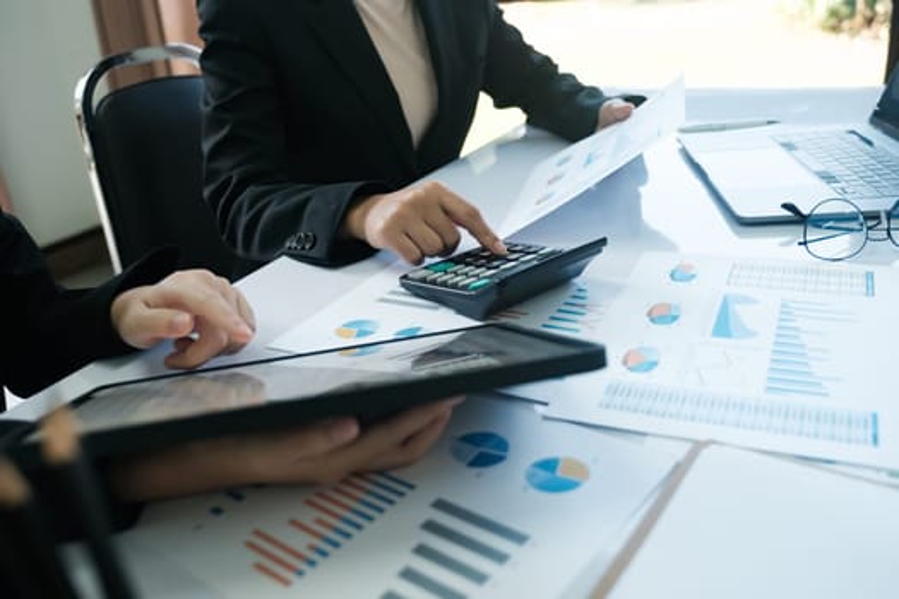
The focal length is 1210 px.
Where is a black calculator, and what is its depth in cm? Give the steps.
Position in the image: (497, 276)
Edge pixels: (403, 286), (601, 250)
Size in pixels = √((601 - 403)² + (286 - 250)²) = 201 px
Physical size ≈ 13.1 cm
Depth = focal length · physical size / size in pixels = 1210 · 13.1 / 201 = 78.9 cm
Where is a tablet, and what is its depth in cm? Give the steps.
Position in the image: (322, 385)
Edge pixels: (29, 437), (595, 344)
Size in pixels = √((595 - 29)² + (437 - 344)²) = 574 px
Physical size ≈ 27.5 cm
Depth = focal length · physical size / size in pixels = 1210 · 27.5 / 574 = 58.0 cm
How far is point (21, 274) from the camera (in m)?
0.834
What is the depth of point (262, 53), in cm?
106.6
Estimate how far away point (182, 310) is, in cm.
73.5
